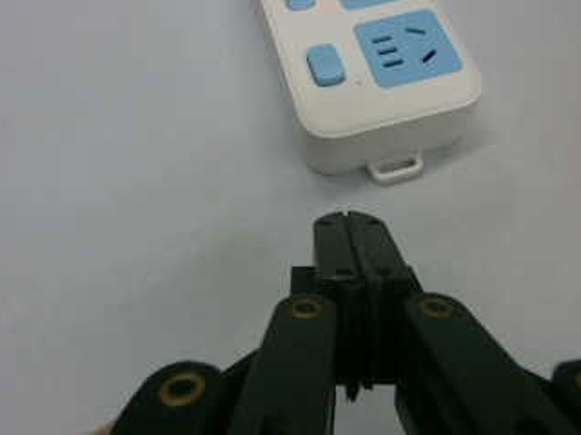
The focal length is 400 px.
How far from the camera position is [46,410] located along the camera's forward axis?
0.138 meters

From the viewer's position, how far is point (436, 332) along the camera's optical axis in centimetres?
6.4

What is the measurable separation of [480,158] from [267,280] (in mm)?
102

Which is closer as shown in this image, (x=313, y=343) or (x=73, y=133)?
(x=313, y=343)

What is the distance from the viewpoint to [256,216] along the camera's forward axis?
160mm

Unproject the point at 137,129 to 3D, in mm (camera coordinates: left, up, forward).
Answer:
(69, 40, 182)

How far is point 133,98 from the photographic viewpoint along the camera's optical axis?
0.189 metres

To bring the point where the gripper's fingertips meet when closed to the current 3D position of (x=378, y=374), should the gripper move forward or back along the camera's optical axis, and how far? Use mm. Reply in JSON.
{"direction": "back", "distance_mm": 35}

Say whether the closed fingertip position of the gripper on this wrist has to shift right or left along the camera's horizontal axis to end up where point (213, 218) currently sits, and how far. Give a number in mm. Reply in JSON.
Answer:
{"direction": "left", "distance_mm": 47}

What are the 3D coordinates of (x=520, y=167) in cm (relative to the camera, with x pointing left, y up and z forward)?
(-9.6, 2.1, 15.9)

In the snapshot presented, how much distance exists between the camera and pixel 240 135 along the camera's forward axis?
17.6 centimetres

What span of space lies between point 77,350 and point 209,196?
74 millimetres

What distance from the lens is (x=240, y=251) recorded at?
0.155 metres

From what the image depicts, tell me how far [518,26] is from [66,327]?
9.51 inches

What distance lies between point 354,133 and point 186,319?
91 mm

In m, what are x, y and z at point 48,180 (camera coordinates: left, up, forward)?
(0.104, 0.016, 0.175)

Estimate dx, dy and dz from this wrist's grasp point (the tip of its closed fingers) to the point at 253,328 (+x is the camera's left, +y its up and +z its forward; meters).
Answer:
(0.030, -0.033, 0.030)

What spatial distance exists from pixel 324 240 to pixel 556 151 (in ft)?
0.425

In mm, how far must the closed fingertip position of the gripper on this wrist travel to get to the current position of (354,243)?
21

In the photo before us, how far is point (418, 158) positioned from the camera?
6.24 inches

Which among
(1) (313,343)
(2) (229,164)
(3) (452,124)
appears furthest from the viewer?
(2) (229,164)

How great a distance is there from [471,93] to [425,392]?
115mm

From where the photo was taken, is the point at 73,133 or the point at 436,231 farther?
the point at 73,133

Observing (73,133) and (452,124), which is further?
(73,133)

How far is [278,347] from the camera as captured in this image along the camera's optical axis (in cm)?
6.2

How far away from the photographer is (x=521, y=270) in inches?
5.60

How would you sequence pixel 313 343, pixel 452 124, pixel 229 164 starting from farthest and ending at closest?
pixel 229 164, pixel 452 124, pixel 313 343
